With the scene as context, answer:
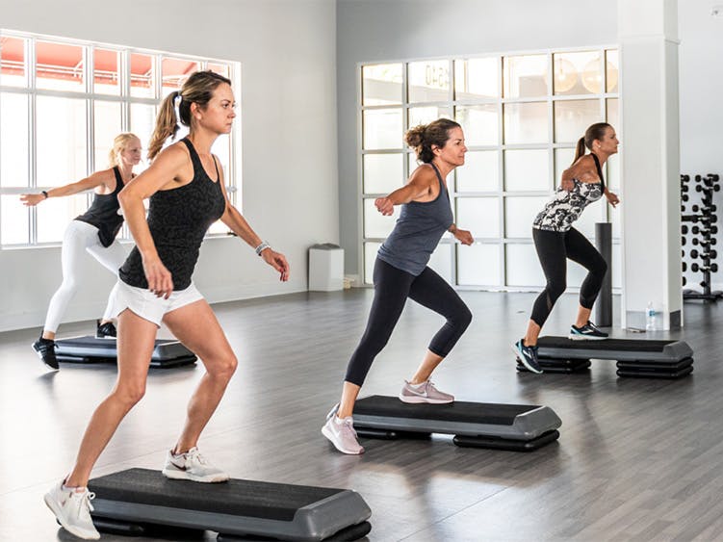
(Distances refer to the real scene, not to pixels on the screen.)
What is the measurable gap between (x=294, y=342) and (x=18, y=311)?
264 cm

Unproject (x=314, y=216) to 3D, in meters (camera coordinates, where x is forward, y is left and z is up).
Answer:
(14.01, 0.53, 0.61)

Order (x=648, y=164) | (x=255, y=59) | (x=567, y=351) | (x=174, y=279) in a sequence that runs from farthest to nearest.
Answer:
(x=255, y=59) → (x=648, y=164) → (x=567, y=351) → (x=174, y=279)

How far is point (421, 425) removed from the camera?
506 centimetres

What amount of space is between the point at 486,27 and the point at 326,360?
6552 mm

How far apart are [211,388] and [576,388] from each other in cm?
322

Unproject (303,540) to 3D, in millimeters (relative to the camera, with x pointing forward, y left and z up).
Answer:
(3426, 158, -738)

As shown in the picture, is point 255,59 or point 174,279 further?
point 255,59

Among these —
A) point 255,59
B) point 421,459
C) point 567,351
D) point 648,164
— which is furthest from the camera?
point 255,59

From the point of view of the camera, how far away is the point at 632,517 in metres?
3.79

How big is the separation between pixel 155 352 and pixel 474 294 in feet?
20.6

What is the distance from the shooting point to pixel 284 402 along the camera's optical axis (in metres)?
6.21

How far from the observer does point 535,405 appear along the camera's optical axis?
17.7ft

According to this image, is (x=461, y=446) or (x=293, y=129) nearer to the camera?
(x=461, y=446)

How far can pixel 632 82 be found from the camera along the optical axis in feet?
30.5

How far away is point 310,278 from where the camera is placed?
1391cm

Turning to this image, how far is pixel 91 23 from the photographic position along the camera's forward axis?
1094cm

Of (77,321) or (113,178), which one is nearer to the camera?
(113,178)

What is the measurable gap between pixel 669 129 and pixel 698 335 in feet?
5.08

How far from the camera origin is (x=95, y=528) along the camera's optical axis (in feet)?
12.2

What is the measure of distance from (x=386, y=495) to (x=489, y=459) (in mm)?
683

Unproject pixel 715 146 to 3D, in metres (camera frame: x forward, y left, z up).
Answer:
(12.23, -3.49, 1.23)

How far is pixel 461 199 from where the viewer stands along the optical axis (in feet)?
45.4
